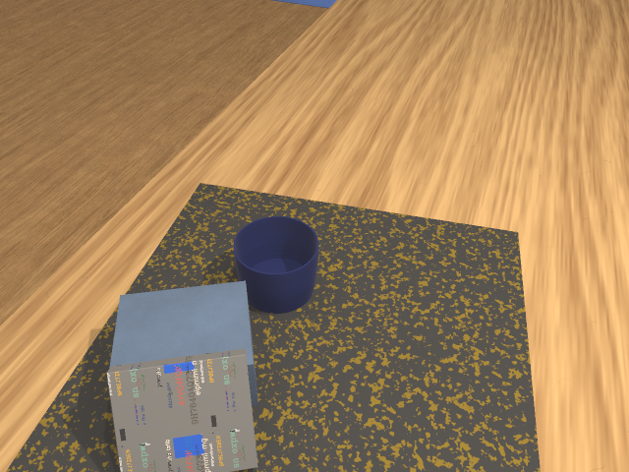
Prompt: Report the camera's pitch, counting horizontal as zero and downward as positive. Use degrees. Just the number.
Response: 42

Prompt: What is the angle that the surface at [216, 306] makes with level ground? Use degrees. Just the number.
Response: 0

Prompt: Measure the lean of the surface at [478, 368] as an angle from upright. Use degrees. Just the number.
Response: 90

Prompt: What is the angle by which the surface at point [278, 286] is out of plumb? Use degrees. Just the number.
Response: 1

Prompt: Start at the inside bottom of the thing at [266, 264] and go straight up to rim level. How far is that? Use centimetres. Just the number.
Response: 4

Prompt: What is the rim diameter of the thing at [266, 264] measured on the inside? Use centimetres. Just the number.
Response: 6

